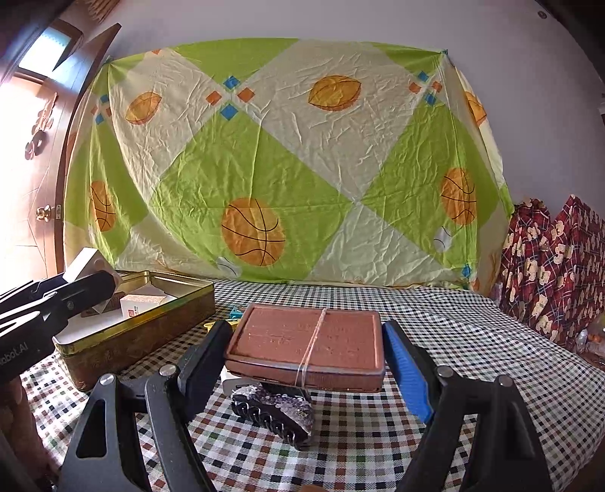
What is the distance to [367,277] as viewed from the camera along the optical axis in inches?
21.99

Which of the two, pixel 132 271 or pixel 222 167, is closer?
pixel 222 167

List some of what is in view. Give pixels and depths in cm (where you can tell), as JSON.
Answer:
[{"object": "black beaded hair clip", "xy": [276, 414], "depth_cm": 13.8}, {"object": "tin", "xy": [151, 333], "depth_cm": 22.8}, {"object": "white box", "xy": [85, 263]}, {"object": "flat brown case", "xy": [308, 337], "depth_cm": 10.4}]

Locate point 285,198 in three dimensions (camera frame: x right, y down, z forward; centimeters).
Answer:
(-4.5, -14.2, 52.2)

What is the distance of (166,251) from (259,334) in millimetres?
581

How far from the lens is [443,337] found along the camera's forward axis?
307 millimetres

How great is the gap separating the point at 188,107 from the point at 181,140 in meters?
0.102

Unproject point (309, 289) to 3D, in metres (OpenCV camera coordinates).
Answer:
(0.011, 0.069, 0.549)

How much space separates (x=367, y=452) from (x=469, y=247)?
0.605m

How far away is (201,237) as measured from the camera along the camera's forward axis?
1.764ft

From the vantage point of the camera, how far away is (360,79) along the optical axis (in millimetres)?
479

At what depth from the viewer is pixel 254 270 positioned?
558mm

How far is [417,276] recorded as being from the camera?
0.554 m

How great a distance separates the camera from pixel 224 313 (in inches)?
15.00

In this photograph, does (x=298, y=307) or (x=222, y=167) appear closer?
(x=298, y=307)

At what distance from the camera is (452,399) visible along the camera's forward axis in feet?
0.181

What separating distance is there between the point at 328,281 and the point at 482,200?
1.738 feet
